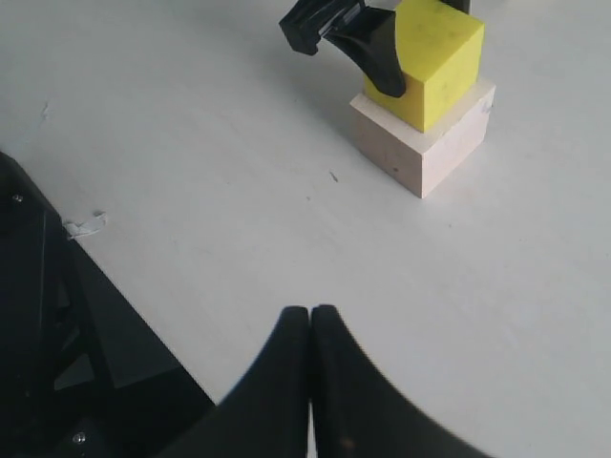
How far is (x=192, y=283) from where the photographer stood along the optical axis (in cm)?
43.5

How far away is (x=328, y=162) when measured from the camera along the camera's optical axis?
0.456 meters

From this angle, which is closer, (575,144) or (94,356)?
(575,144)

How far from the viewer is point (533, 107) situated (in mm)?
433

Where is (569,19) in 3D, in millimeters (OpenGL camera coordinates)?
(259, 187, -464)

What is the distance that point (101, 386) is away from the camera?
0.570 meters

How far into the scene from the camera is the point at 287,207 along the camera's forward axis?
0.446m

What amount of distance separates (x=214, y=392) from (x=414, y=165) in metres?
0.248

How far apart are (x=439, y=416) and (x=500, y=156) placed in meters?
0.225

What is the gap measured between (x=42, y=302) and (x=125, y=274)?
0.338 ft

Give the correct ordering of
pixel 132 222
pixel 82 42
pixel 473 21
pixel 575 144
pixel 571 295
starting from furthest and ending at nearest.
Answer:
1. pixel 82 42
2. pixel 132 222
3. pixel 575 144
4. pixel 571 295
5. pixel 473 21

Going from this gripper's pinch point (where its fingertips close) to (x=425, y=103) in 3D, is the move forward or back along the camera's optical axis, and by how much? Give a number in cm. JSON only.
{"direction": "forward", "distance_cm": 20.4}

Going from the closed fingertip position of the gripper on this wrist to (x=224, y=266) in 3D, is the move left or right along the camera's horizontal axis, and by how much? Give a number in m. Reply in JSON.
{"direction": "left", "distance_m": 0.075}

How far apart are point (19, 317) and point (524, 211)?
0.488 m

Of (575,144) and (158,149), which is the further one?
(158,149)

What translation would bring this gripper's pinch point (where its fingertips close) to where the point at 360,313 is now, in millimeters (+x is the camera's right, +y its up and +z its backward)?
(45, -52, -271)

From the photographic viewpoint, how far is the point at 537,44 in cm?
46.0

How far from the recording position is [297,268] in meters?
0.419

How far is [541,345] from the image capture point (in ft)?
1.155

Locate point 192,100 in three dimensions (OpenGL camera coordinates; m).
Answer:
(-0.125, 0.123, -0.527)

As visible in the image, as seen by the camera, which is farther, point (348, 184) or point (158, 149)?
point (158, 149)

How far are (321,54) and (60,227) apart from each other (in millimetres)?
330

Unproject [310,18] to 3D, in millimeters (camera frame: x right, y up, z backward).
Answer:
(4, 117, -287)

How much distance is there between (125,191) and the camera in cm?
49.6

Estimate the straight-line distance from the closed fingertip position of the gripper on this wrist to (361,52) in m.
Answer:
0.228

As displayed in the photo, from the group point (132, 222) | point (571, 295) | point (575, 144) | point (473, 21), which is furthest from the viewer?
point (132, 222)

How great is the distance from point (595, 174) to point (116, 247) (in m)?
0.440
